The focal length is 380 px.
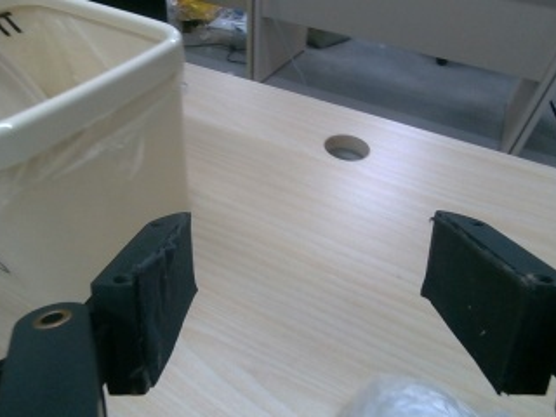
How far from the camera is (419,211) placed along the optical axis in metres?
0.348

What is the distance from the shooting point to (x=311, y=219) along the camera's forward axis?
33.1cm

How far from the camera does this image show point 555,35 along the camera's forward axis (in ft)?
4.162

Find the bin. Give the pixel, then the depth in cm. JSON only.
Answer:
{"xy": [84, 193], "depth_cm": 20.1}

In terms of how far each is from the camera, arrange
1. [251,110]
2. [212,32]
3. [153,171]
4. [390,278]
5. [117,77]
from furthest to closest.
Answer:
[212,32]
[251,110]
[390,278]
[153,171]
[117,77]

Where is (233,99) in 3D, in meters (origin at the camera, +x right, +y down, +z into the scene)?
(-0.056, -0.137, 0.477)

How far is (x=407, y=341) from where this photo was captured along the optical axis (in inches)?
10.01

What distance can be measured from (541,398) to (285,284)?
0.177 metres

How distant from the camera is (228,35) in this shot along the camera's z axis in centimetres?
222.7

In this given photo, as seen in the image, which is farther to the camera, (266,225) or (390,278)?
(266,225)

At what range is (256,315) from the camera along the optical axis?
26.1 cm

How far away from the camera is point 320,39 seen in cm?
227.1

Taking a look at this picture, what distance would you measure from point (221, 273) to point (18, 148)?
0.162m

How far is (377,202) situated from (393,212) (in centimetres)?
1.7

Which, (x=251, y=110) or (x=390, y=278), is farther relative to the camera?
(x=251, y=110)

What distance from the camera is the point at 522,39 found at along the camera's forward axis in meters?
1.313

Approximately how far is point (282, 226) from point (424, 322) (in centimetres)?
13.2

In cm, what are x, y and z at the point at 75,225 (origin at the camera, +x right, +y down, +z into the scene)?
(-11.2, 0.9, 20.8)
